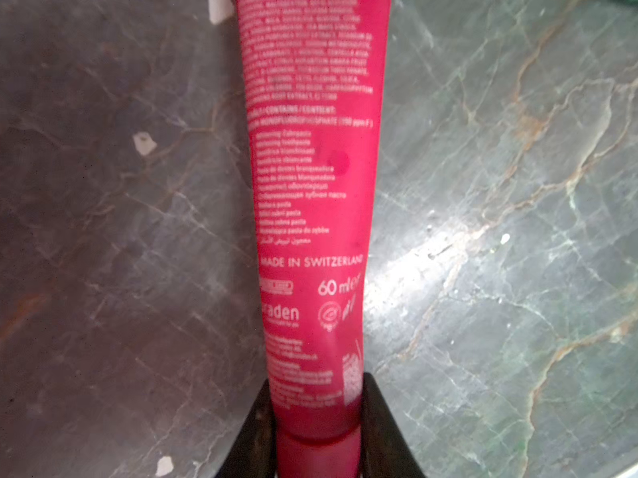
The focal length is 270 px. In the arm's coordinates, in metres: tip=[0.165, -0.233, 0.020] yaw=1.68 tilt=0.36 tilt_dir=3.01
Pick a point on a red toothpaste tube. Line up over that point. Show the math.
Red toothpaste tube: pixel (311, 186)
Where the gripper would land: (317, 388)
Error right in the picture: about -0.002 m
Error up in the picture: about 0.065 m
Picture right, in the arm's axes = (cos(yaw), sin(yaw)) = (cos(1.68), sin(1.68)) = (-0.109, 0.994)
Picture up, in the arm's axes = (-sin(yaw), cos(yaw)) = (-0.994, -0.109)
Move = error right * picture right + error up * picture up = -0.002 * (-0.109, 0.994) + 0.065 * (-0.994, -0.109) = (-0.064, -0.009) m
New position = tip + move = (0.165, -0.233) + (-0.064, -0.009) = (0.101, -0.242) m
Distance to move = sqrt((-0.064)^2 + (-0.009)^2) = 0.065 m
Lined up to begin with (within 0.02 m)? 0.065 >= 0.02, so no
